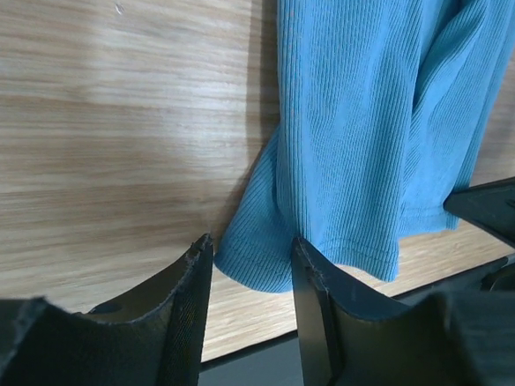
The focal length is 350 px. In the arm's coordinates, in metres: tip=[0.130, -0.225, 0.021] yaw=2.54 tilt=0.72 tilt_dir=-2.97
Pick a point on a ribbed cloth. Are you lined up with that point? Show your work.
Ribbed cloth: at (391, 74)
Spot straight below the gripper: (250, 241)
Error right in the picture ≈ 0.074 m
Error up in the picture ≈ 0.068 m
Picture right, in the arm's axes = (cos(yaw), sin(yaw)) = (cos(2.54), sin(2.54)) = (-0.824, 0.566)
Picture up, in the arm's axes = (-sin(yaw), cos(yaw)) = (-0.566, -0.824)
Move = error right × picture right + error up × picture up = 0.074 × (-0.824, 0.566) + 0.068 × (-0.566, -0.824) = (-0.099, -0.014) m
Goal = tip + move = (0.130, -0.225) + (-0.099, -0.014) = (0.031, -0.239) m
Distance to move = √((-0.099)² + (-0.014)²) = 0.100 m
Lined up (within 0.02 m)? 0.100 ≥ 0.02, so no
